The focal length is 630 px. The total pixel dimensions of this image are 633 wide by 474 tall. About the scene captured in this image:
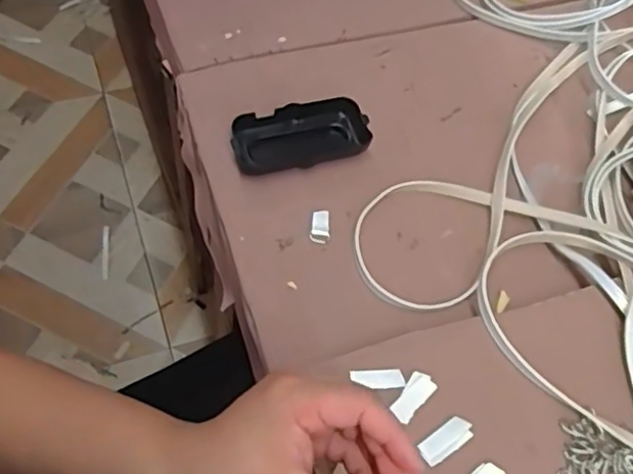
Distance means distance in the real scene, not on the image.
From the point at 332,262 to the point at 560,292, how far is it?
178 mm

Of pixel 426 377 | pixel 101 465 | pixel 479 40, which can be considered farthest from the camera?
pixel 479 40

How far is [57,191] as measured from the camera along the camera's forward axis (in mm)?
1221

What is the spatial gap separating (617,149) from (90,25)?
3.943 feet

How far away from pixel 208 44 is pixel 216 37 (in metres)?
0.01

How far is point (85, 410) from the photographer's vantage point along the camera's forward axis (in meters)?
0.35

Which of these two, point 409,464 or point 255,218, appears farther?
point 255,218

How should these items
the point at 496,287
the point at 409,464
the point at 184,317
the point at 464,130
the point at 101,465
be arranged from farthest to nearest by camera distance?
the point at 184,317, the point at 464,130, the point at 496,287, the point at 101,465, the point at 409,464

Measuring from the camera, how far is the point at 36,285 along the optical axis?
1.15 m

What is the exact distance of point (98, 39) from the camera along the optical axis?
139.1 cm

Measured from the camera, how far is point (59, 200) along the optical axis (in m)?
1.21

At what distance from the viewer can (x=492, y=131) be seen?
55.9 cm

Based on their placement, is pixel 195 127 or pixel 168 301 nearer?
pixel 195 127

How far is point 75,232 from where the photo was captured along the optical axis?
3.916ft

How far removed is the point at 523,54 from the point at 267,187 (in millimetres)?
293

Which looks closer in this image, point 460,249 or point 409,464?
point 409,464

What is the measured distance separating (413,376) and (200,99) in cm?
29.8

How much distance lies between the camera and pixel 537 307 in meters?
0.47

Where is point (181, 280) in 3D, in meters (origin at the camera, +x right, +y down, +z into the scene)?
(-0.252, 0.081, 1.178)

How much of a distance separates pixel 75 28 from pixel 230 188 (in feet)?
3.54

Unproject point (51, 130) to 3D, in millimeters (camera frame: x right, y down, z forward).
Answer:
(-541, -218, 1291)

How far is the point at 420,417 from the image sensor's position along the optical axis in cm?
42.0

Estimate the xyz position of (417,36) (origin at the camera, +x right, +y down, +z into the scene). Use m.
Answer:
(0.098, -0.195, 0.615)
